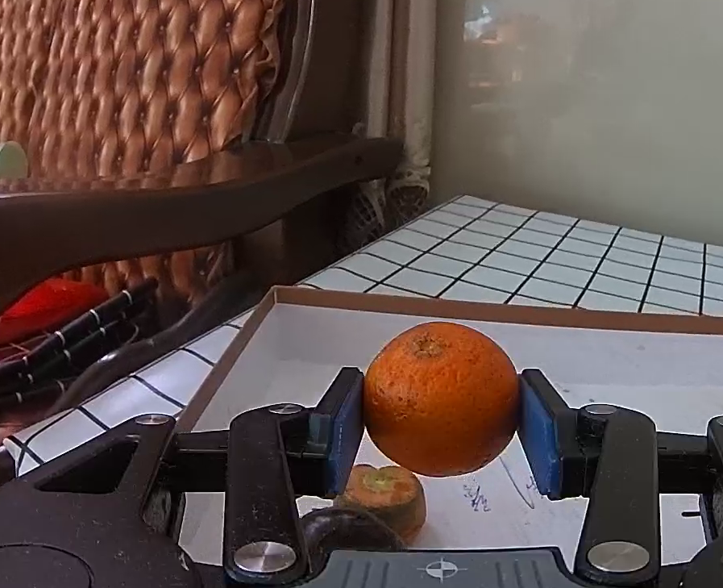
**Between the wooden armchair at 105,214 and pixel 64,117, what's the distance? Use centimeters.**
about 51.0 cm

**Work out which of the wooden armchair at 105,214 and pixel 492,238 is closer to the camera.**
the wooden armchair at 105,214

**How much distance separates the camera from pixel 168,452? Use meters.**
about 0.093 m

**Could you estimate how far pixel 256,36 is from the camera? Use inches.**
about 22.6 in

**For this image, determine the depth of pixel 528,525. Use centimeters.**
about 22.7 cm

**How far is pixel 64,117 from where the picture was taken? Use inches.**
about 29.5 in

